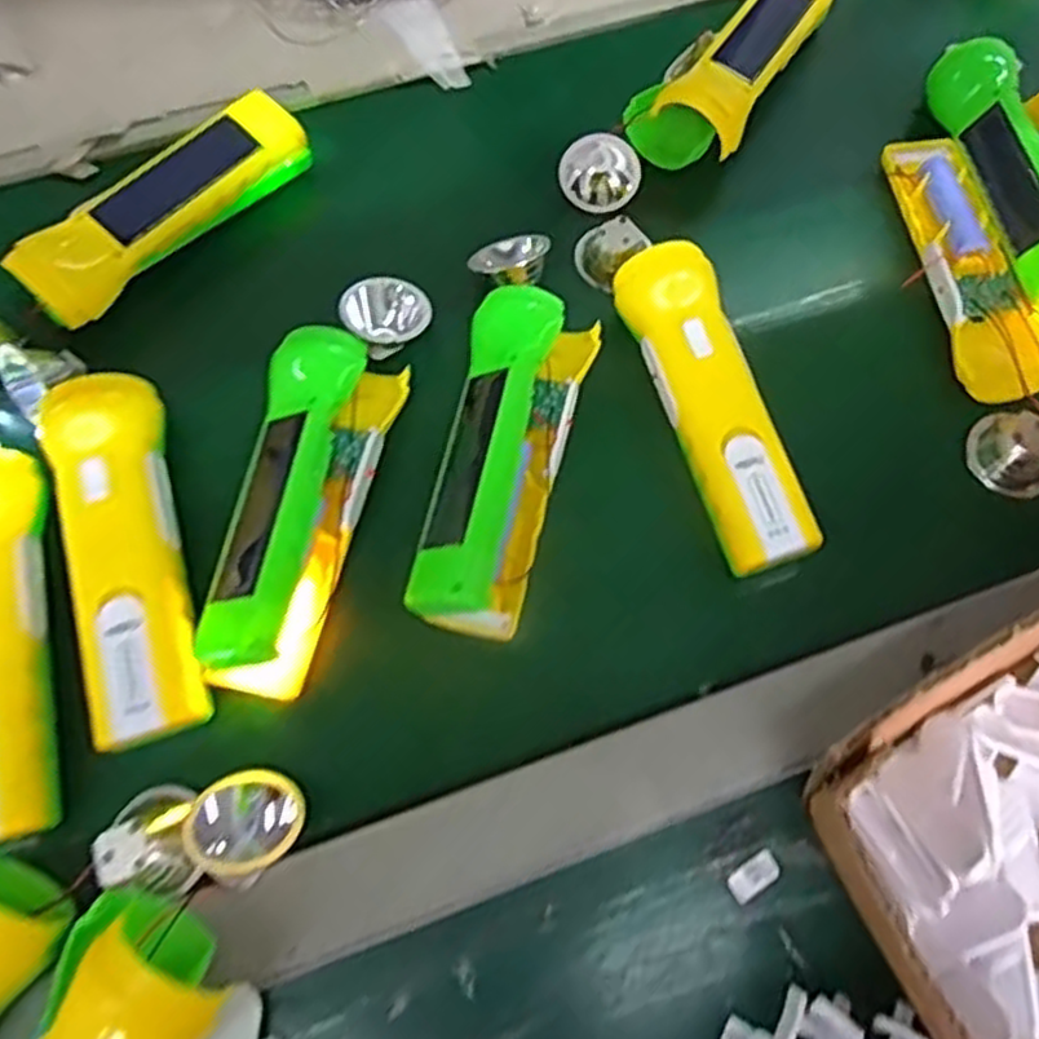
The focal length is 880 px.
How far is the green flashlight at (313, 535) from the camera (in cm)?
40.6
